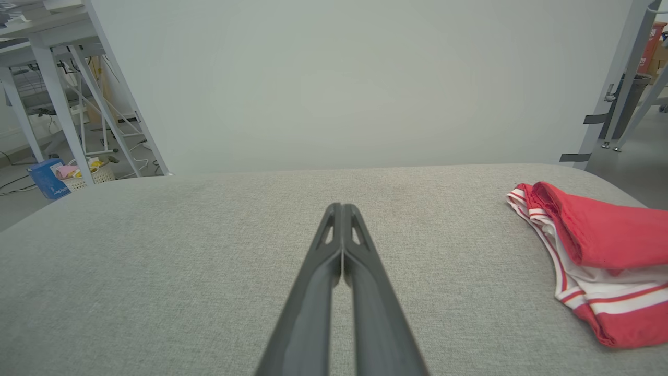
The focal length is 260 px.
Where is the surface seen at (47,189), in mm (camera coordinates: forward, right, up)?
(1456, -1706, -15)

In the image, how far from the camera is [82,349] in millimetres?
223

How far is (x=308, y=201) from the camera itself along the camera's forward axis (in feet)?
1.263

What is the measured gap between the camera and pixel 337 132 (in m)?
0.676

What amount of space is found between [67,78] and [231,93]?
253.3 centimetres

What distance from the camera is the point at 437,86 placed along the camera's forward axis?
574mm

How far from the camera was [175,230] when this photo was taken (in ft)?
1.165

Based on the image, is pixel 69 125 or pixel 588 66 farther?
pixel 69 125

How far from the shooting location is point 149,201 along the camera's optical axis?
17.44 inches

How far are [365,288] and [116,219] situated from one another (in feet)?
1.606

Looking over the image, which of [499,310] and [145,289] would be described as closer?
[499,310]

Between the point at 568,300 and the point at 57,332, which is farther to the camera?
the point at 57,332

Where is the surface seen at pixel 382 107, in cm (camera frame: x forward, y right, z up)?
(62.1, 12.1, 19.1)

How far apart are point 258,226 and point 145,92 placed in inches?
26.34

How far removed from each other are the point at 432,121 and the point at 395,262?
0.456 m

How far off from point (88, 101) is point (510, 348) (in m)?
3.080

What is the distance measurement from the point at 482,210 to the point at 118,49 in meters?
0.939

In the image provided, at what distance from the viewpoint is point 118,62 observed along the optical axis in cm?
69.1

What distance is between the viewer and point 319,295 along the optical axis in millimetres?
67

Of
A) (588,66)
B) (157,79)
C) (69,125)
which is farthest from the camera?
(69,125)

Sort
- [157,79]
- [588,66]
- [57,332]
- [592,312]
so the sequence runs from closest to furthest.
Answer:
[592,312], [57,332], [588,66], [157,79]

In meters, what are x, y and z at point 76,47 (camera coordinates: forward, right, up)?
(1.149, -1.213, 0.664)

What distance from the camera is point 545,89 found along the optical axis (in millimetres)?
534
